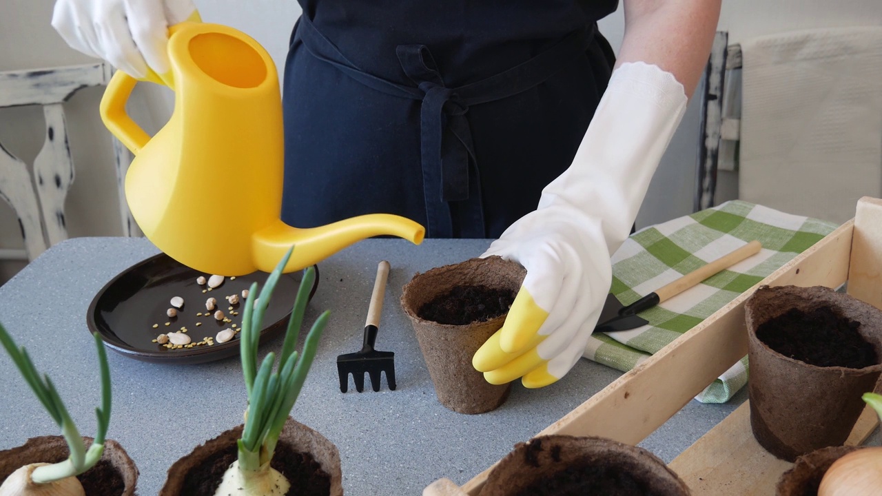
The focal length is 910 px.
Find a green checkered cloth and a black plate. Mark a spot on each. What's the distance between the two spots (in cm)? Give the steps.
Green checkered cloth: pixel (710, 294), depth ≈ 85.0 cm
Black plate: pixel (154, 297), depth ≈ 87.3 cm
Difference in the image plane ≈ 52.7 cm
Depth difference = 87.3 - 85.0 = 2.3 cm
Straight-line distance = √(difference in the image plane² + depth difference²) = √(52.7² + 2.3²) = 52.8 cm
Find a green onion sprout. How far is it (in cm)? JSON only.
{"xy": [270, 386], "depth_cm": 48.2}
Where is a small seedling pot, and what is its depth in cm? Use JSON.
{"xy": [581, 468], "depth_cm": 51.5}
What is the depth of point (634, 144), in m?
0.790
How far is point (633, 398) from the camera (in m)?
0.558
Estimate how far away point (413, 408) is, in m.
0.722
